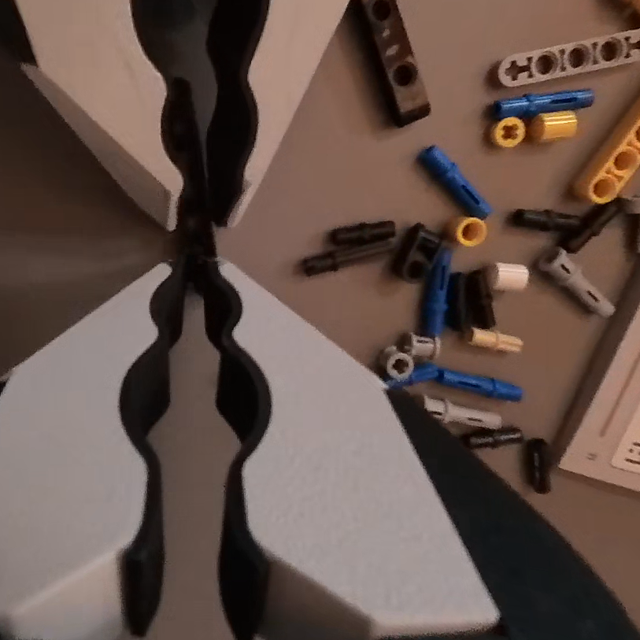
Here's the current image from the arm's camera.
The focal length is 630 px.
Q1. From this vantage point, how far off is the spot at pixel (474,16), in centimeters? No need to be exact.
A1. I'd estimate 17 cm.

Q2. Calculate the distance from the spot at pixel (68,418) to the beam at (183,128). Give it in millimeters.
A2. Just about 94 mm.

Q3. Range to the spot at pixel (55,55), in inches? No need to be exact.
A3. About 4 in from the camera.

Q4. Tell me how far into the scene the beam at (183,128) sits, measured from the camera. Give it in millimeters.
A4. It's about 154 mm away.

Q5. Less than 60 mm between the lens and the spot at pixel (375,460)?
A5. no

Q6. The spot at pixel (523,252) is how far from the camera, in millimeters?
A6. 189 mm or so.

